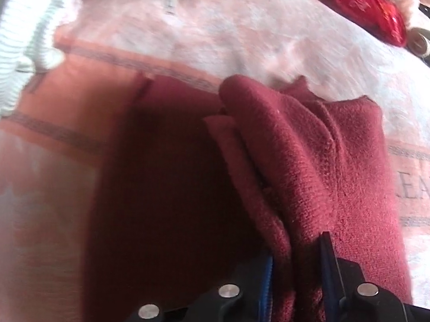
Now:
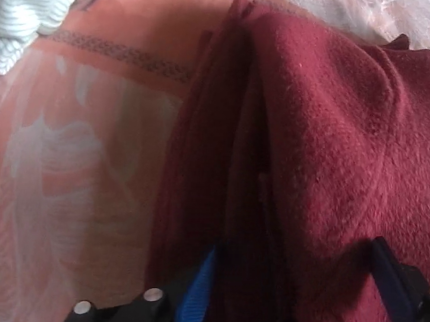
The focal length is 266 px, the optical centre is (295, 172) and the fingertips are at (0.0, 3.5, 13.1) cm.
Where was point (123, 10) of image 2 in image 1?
[59, 93]
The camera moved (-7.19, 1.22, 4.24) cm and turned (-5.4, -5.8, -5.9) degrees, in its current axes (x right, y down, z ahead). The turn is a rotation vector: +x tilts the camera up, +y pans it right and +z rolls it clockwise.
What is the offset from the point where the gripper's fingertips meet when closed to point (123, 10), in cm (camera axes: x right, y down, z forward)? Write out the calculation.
In image 1: (59, 93)
Lens distortion: too large to triangulate
Depth ≈ 15.9 cm
Right of the camera ≈ -14.6 cm
Down from the camera ≈ -13.7 cm
From the fingertips = (right, down, depth) - fingertips = (-14.6, -13.7, 15.9) - (0.0, 3.5, 13.1) = (-14.6, -17.2, 2.8) cm
Between the fingers? no
